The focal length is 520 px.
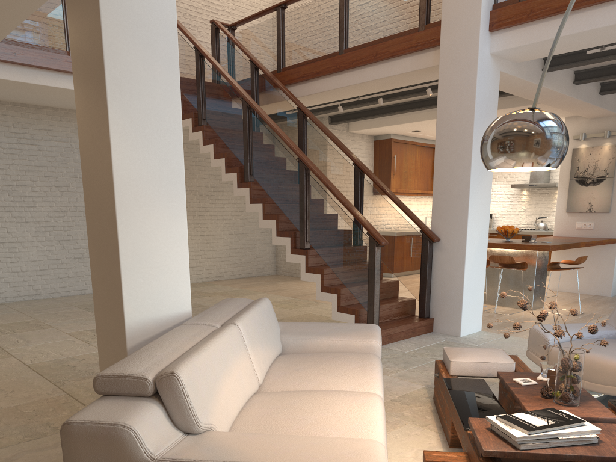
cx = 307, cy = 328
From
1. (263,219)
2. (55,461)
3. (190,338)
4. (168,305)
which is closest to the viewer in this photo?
(190,338)

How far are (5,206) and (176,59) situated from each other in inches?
233

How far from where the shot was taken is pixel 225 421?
7.37 ft

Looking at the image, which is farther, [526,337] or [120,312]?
[526,337]

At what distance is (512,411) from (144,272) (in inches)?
96.1

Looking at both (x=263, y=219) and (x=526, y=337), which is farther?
(x=263, y=219)

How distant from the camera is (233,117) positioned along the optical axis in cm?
647

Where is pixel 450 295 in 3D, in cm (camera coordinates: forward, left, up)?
(571, -155, 37)

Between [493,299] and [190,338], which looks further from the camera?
[493,299]

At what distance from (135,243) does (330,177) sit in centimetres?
411

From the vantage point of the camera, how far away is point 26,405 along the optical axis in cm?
371

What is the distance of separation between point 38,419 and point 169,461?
2138 mm

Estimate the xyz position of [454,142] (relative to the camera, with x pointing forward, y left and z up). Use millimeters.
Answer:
(5401, -1509, 1915)

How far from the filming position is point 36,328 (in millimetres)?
6123

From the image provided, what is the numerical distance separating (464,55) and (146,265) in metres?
4.01

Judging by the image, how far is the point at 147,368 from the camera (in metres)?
2.05

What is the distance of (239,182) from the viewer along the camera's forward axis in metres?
6.51

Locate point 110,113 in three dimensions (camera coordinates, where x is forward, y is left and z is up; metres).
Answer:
(2.81, 1.06, 1.15)

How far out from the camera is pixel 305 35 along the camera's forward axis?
6.99 metres

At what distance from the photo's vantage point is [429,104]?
26.7 feet

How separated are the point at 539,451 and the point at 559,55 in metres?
5.44

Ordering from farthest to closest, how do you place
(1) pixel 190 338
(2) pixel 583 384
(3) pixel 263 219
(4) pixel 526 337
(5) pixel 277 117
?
(5) pixel 277 117 → (3) pixel 263 219 → (4) pixel 526 337 → (2) pixel 583 384 → (1) pixel 190 338

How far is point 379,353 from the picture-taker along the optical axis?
3578 mm
